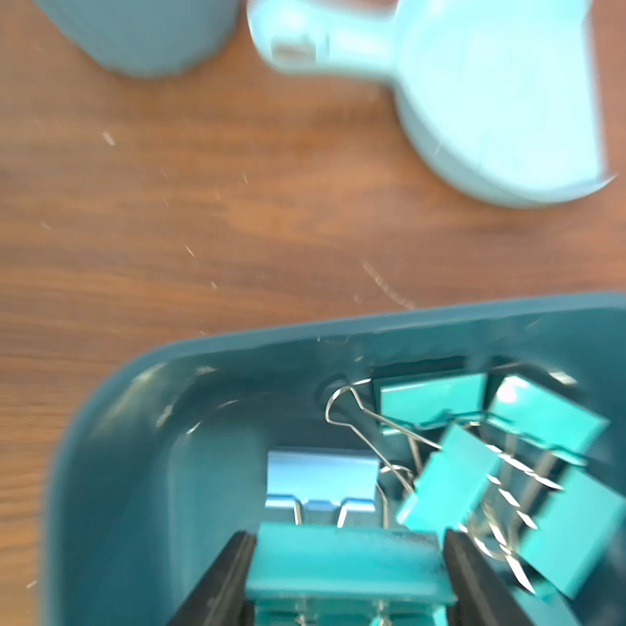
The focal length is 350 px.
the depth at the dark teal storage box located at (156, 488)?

15.2 centimeters

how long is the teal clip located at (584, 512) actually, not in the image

5.1 centimeters

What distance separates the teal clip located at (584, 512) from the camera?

17.2 centimeters

